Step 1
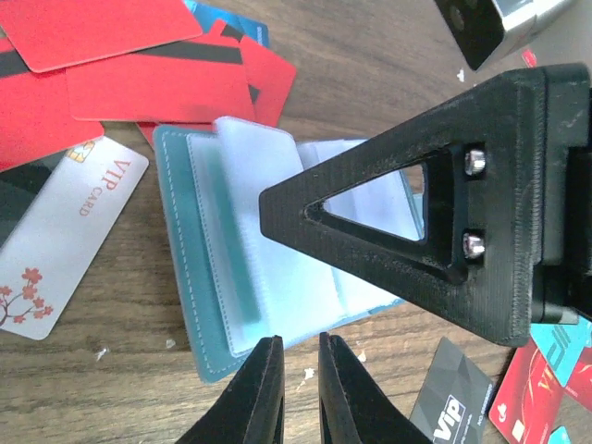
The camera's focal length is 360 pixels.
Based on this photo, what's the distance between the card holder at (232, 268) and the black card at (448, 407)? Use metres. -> Roughly 0.159 meters
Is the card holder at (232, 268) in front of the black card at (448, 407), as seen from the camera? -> Yes
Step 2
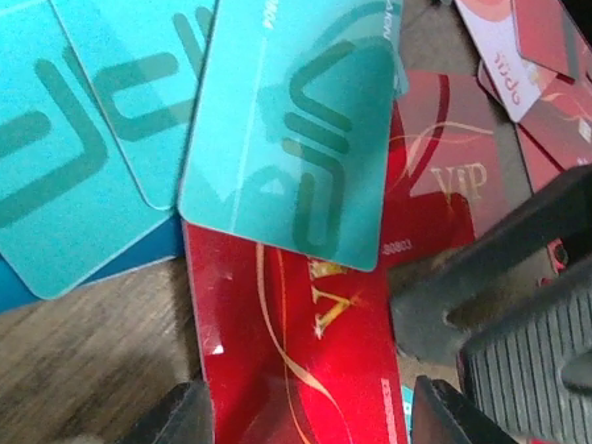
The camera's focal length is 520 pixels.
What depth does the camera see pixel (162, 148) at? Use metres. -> Roughly 0.097 meters
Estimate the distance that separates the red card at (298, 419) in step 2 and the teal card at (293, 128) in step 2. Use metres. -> Roughly 0.064 meters
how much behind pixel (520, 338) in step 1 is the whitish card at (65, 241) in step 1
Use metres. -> Roughly 0.059 meters
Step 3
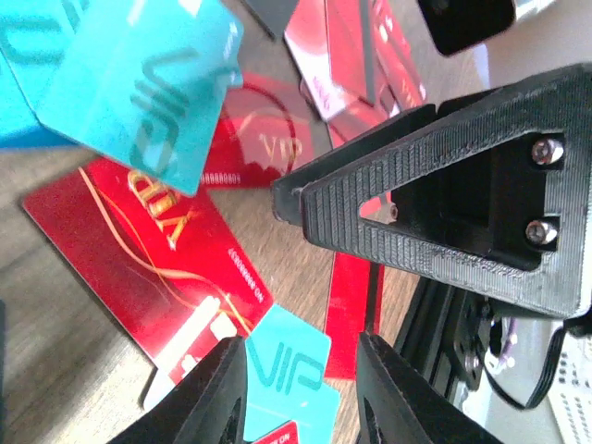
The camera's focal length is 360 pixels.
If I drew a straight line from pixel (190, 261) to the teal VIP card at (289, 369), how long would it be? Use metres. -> Roughly 0.070 meters
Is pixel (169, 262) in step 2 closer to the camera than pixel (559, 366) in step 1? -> Yes
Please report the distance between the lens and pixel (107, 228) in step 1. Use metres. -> Roughly 0.153 meters
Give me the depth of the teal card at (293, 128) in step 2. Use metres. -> Roughly 0.116 meters
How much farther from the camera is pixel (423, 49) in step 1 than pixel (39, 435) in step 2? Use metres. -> 0.209 meters
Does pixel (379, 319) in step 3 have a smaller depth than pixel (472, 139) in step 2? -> No
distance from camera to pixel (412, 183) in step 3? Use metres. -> Roughly 0.149 meters
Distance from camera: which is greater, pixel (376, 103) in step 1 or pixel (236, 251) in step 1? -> Pixel (376, 103) in step 1
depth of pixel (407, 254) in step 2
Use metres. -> Roughly 0.140 meters
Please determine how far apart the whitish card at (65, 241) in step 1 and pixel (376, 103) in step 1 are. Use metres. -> Roughly 0.202 meters
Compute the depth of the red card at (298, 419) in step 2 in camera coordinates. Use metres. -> Roughly 0.111 meters
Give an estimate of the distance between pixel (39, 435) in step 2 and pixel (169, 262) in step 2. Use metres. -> Roughly 0.035 meters
